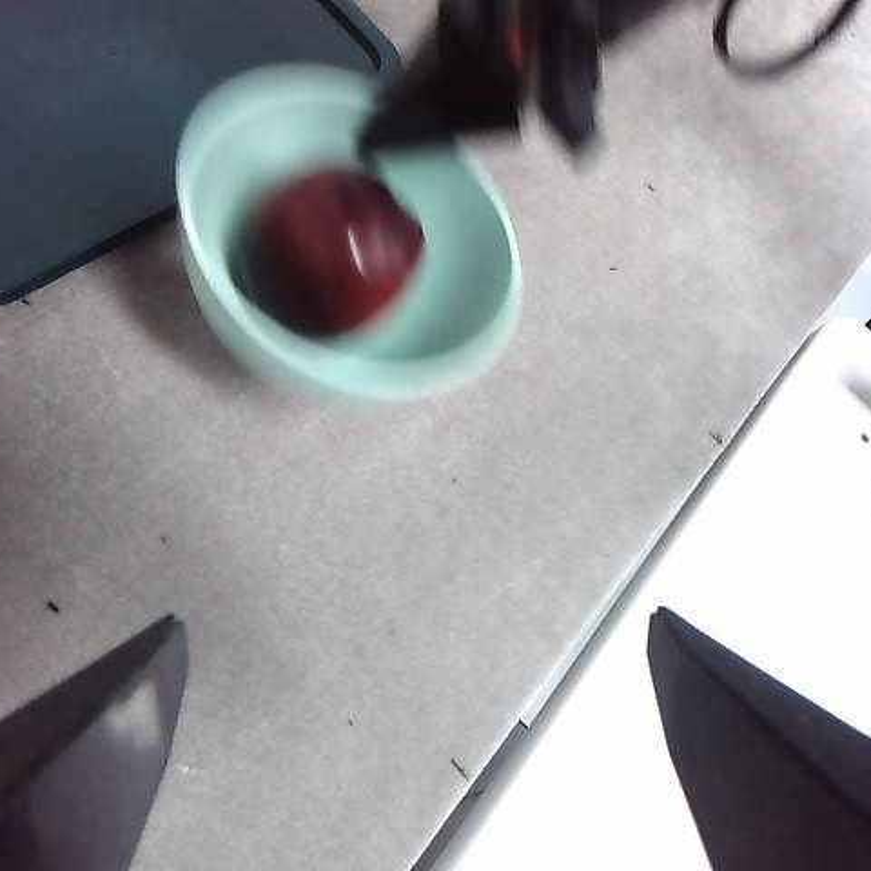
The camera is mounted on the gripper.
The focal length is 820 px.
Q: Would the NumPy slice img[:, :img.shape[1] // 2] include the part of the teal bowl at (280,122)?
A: Yes.
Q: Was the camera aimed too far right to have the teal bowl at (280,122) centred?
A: Yes.
